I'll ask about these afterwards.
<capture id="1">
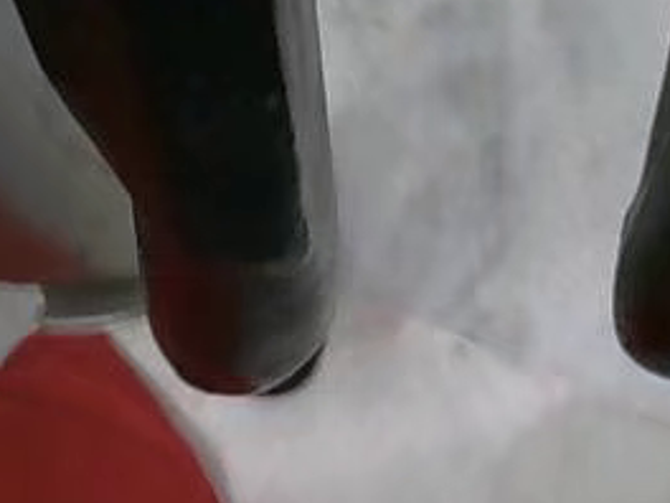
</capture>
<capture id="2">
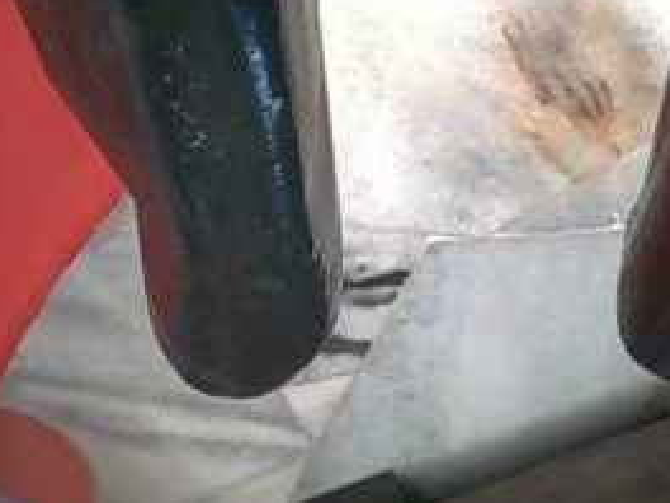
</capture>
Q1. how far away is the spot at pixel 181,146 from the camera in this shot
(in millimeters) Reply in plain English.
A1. From where the picture was taken, the spot at pixel 181,146 is about 63 mm away.

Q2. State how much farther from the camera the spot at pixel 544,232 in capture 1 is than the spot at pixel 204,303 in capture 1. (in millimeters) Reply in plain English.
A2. The range offset of the spot at pixel 544,232 in capture 1 beyond the spot at pixel 204,303 in capture 1 is 531 mm.

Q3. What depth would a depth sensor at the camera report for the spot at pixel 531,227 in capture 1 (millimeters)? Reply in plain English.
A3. The depth of the spot at pixel 531,227 in capture 1 is 612 mm.

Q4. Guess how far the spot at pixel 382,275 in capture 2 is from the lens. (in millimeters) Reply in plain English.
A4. The distance from the camera to the spot at pixel 382,275 in capture 2 is 875 mm.

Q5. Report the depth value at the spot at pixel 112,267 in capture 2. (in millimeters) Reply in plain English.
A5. The spot at pixel 112,267 in capture 2 is at a depth of 850 mm.

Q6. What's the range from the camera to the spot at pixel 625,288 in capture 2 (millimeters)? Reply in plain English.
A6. The spot at pixel 625,288 in capture 2 appears at a camera distance of 100 mm.

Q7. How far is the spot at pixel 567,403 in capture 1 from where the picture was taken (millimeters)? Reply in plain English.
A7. The camera sees the spot at pixel 567,403 in capture 1 at a depth of 602 mm.

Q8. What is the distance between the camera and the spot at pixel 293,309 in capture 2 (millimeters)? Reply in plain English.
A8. The spot at pixel 293,309 in capture 2 is at a depth of 83 mm.

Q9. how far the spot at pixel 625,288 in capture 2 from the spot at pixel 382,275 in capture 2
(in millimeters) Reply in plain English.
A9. The distance of the spot at pixel 625,288 in capture 2 from the spot at pixel 382,275 in capture 2 is about 776 mm.

